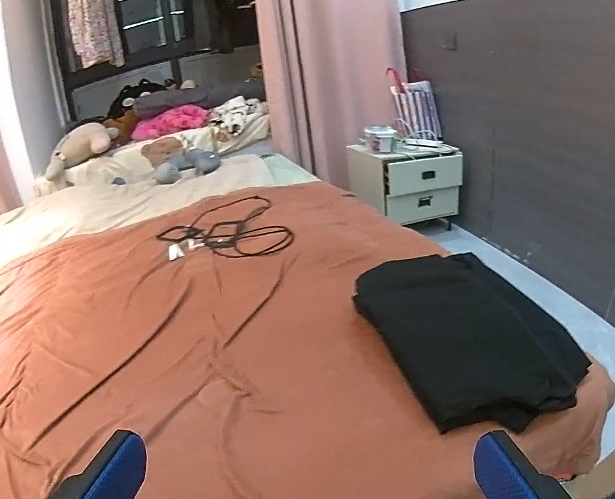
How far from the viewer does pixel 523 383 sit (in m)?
0.327

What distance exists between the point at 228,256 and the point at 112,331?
0.237m

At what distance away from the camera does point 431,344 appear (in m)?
0.380

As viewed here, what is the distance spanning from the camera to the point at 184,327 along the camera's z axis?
1.656 ft

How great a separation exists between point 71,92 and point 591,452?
3.061m

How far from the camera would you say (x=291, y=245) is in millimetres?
685

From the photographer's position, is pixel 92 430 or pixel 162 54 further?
pixel 162 54

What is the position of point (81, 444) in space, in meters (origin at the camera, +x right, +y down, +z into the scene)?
(-0.242, 0.194, 0.337)

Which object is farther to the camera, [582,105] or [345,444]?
[582,105]

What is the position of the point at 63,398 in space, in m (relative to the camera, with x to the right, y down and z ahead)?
(-0.300, 0.168, 0.400)

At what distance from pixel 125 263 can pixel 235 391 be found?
42.6 cm

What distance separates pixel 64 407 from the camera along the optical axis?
1.266 ft

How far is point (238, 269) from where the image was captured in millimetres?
630

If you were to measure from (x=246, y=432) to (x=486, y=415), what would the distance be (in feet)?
0.746

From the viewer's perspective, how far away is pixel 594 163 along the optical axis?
1.155 m

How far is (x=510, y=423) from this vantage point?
313mm

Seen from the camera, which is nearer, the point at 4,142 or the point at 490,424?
the point at 490,424

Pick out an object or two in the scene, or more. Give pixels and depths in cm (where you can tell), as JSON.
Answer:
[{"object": "nightstand", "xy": [407, 181], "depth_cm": 169.2}, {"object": "pants", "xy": [467, 347], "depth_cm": 37.1}, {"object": "bed", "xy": [186, 369], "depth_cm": 43.2}, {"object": "cables", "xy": [225, 238]}]
